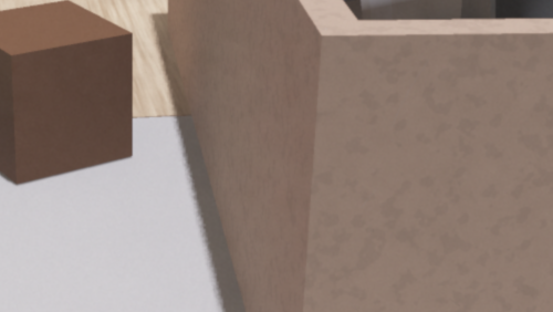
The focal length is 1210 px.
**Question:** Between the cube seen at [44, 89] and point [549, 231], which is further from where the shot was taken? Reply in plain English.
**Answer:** I think the cube seen at [44, 89].

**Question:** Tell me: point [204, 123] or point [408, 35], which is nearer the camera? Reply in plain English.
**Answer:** Point [408, 35] is in front.

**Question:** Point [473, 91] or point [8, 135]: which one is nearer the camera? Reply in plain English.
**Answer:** Point [473, 91] is closer.

